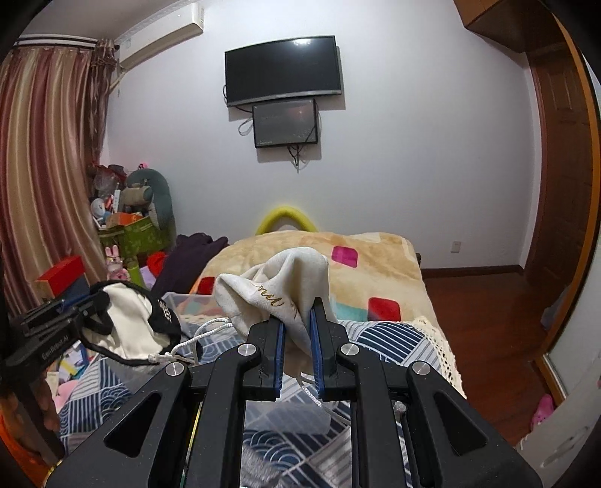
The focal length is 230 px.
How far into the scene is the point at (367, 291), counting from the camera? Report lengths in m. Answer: 0.597 m
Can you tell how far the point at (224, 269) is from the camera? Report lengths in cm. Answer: 72.2 cm
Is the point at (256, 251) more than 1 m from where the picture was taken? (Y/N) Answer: N
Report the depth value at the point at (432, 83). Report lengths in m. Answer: 1.043 m
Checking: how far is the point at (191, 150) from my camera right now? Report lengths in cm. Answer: 147.7 cm
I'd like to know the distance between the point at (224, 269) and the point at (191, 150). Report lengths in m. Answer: 1.217 m
